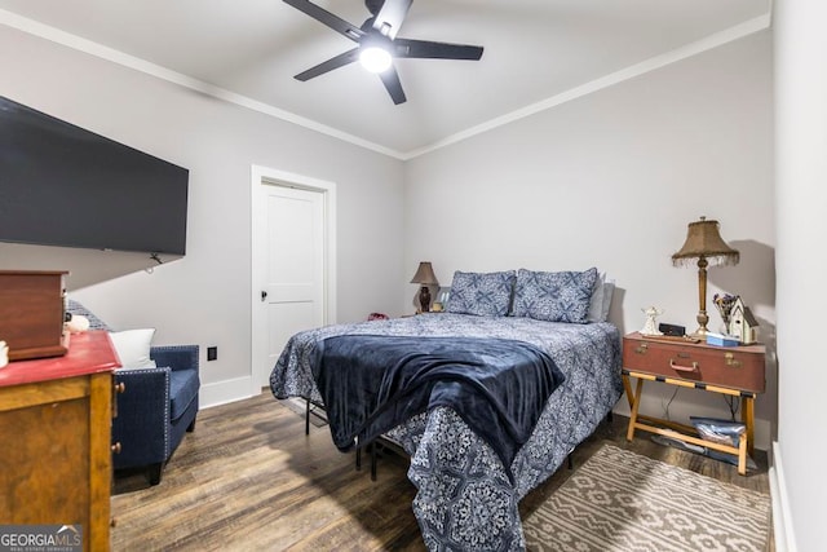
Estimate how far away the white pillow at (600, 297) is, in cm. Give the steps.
Edges: (605, 273), (594, 322)
Actual size ≈ 40.5 cm
Size in pixels = √((605 - 594)² + (322 - 273)²) = 50 px
Focal length ≈ 340 px
Depth = focal length × actual size / size in pixels = 340 × 40.5 / 50 = 275.4 cm
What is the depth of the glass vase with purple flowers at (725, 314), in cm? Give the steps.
Edges: (734, 295), (724, 333)
Actual size ≈ 24.7 cm
Size in pixels = √((734 - 724)² + (333 - 295)²) = 39 px
Depth = focal length × actual size / size in pixels = 340 × 24.7 / 39 = 215.3 cm
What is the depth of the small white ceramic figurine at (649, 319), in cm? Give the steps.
Edges: (651, 306), (651, 335)
Actual size ≈ 19.7 cm
Size in pixels = 335 - 306 = 29 px
Depth = focal length × actual size / size in pixels = 340 × 19.7 / 29 = 231.0 cm
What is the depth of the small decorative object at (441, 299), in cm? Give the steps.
Edges: (444, 286), (437, 312)
Actual size ≈ 30.1 cm
Size in pixels = √((444 - 437)² + (312 - 286)²) = 27 px
Depth = focal length × actual size / size in pixels = 340 × 30.1 / 27 = 379.0 cm
